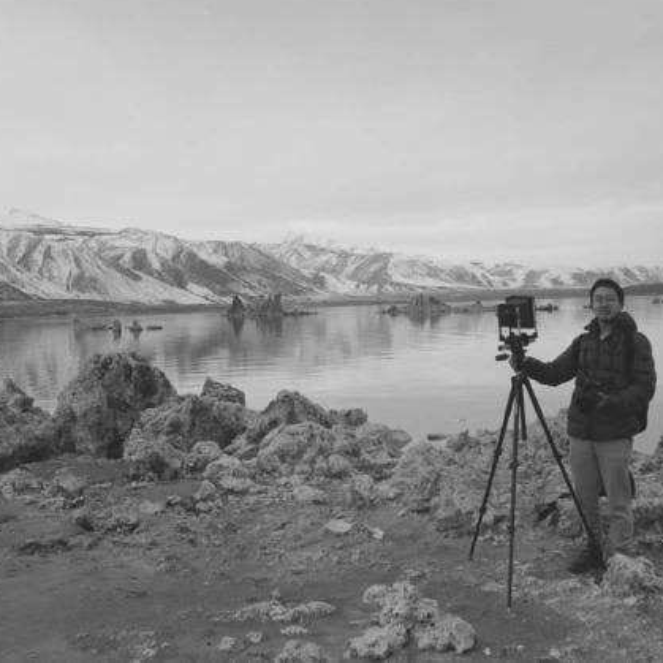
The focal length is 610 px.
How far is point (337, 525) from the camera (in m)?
6.910
